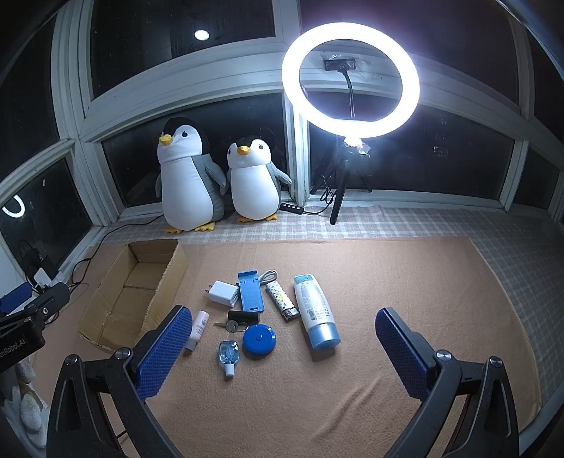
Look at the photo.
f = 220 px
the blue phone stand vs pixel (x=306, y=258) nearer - The blue phone stand.
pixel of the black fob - (x=243, y=317)
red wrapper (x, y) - Not in view.
